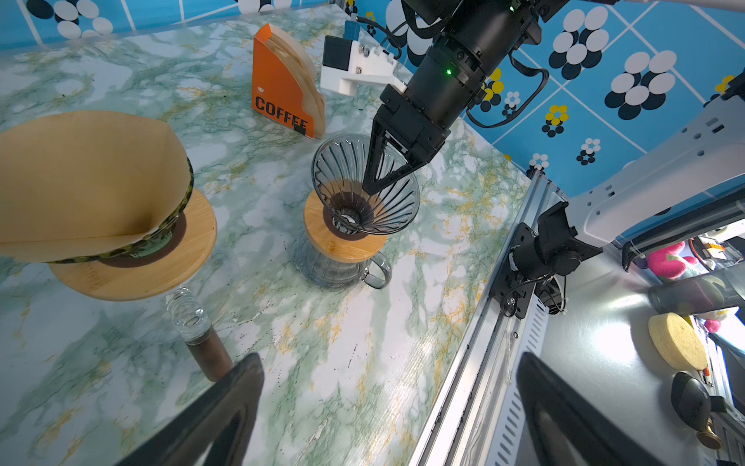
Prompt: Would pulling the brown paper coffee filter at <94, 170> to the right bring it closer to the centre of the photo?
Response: Yes.

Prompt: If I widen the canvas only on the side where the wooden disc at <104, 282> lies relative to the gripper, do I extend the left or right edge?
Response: Left.

